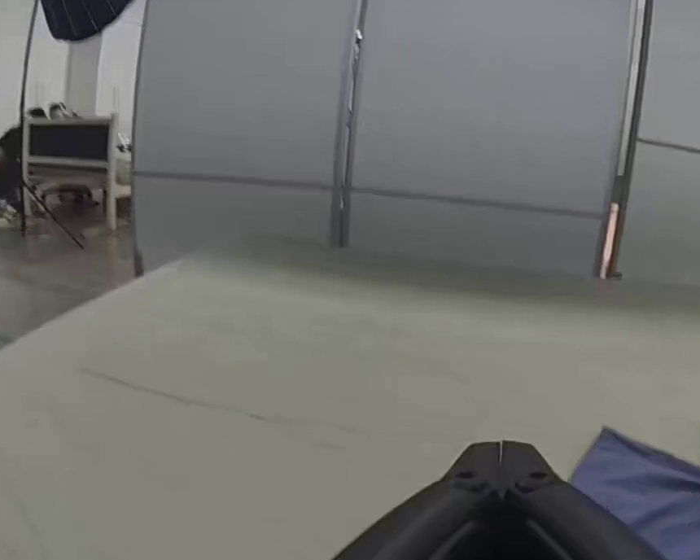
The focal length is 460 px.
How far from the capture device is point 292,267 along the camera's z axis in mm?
1136

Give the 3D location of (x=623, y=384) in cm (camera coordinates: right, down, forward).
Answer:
(41.9, 17.6, 62.9)

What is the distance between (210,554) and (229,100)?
1.655 m

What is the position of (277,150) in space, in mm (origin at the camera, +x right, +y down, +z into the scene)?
(-291, -473, 1718)

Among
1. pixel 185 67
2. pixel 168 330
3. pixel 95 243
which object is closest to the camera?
pixel 168 330

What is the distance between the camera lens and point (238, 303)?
36.24 inches

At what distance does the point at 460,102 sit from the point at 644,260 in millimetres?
916

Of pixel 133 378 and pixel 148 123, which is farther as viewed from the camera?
pixel 148 123

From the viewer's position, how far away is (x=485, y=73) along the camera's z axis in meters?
1.455

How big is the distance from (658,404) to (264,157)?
5.096ft

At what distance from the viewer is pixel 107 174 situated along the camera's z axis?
3258mm

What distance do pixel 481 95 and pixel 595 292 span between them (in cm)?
83.4

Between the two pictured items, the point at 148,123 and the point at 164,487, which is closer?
the point at 164,487

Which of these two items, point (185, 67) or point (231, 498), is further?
point (185, 67)

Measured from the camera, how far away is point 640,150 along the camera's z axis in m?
1.368

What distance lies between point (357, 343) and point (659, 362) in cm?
53.7

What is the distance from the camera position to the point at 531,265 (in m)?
1.611

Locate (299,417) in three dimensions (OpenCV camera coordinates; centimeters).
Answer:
(-7.0, 17.4, 58.6)

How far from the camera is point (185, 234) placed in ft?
6.319

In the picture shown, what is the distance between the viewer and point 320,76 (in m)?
1.599

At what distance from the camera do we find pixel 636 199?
142.2 centimetres

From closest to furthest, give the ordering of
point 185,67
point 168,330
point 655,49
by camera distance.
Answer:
1. point 168,330
2. point 655,49
3. point 185,67

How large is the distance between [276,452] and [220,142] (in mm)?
1500
